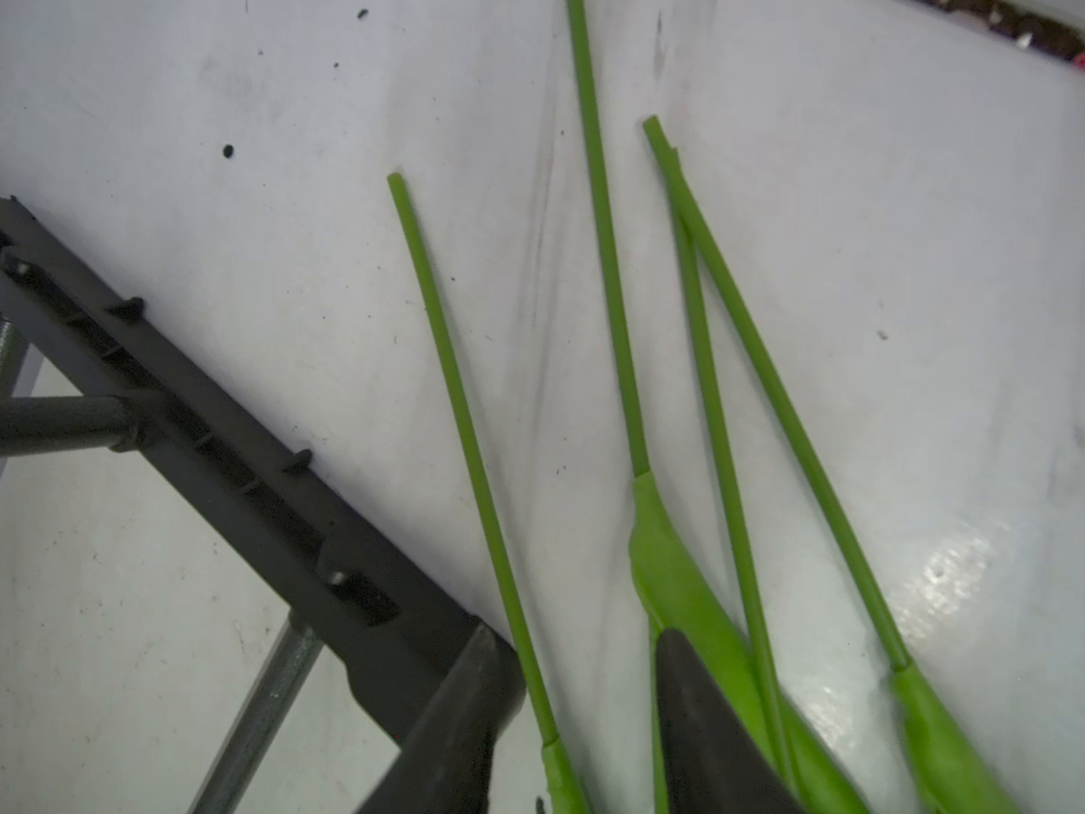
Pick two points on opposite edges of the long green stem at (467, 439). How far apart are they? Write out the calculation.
Actual span ~ 17.4 cm
Opposite edges: (395, 173), (550, 742)
Span in pixels = sqrt((550 - 395)**2 + (742 - 173)**2) = 590 px
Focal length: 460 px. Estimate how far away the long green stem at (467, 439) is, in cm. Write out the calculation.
Distance = focal length * actual span / span in pixels = 460 * 17.4 / 590 = 13.6 cm
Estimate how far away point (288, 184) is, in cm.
17.1
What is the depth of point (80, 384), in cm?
16.7
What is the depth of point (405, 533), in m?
0.157
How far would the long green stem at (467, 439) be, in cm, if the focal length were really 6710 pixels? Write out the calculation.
Distance = focal length * actual span / span in pixels = 6710 * 17.4 / 590 = 197.9 cm
